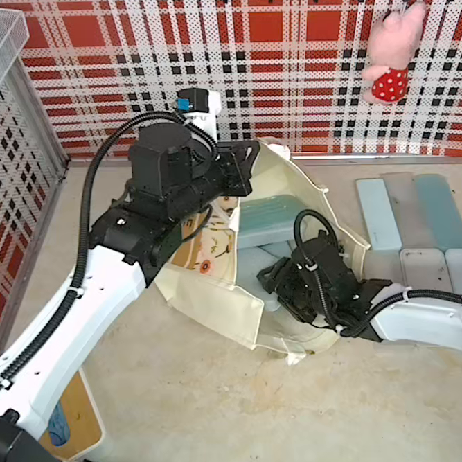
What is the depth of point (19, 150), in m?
1.103
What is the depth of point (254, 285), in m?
0.912
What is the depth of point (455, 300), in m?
0.582
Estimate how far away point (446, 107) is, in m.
1.192
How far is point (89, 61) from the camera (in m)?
1.068
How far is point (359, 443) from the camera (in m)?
0.822
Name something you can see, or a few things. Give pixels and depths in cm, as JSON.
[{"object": "pink plush pig toy", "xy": [392, 41], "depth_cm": 93.3}]
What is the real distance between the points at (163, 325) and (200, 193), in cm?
43.6
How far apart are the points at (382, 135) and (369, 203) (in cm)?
21.5
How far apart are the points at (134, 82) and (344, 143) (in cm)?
52.1
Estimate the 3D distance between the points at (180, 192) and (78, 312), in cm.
18.7
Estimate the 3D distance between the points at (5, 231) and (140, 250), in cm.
67.3
